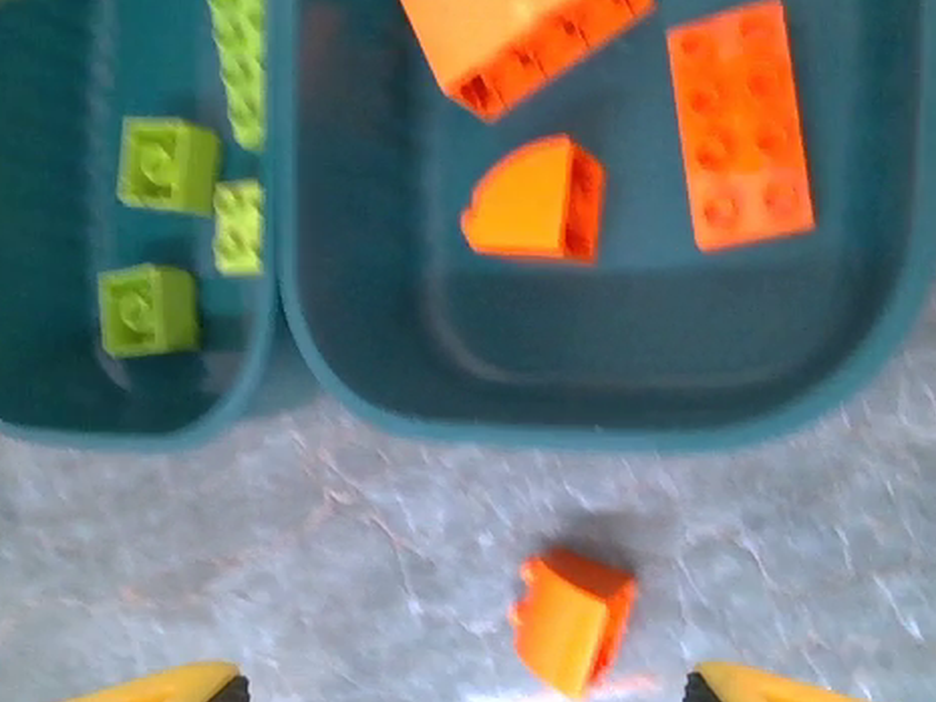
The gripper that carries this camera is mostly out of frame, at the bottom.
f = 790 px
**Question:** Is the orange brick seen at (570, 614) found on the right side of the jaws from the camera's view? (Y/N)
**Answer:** Y

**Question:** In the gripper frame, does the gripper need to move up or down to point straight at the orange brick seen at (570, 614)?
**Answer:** Down

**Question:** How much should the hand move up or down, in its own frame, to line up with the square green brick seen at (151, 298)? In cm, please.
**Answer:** Down by 2.7 centimeters

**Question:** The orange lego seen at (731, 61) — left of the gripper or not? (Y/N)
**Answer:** N

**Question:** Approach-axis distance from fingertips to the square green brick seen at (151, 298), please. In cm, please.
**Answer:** 23.0 centimeters

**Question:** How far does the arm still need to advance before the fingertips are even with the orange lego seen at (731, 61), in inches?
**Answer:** 6.7 inches

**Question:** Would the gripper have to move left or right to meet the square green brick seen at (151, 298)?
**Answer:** Left

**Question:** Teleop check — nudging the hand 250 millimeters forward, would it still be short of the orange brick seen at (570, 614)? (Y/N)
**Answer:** N

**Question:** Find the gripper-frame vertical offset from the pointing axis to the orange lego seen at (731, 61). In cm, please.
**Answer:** Up by 6.2 centimeters

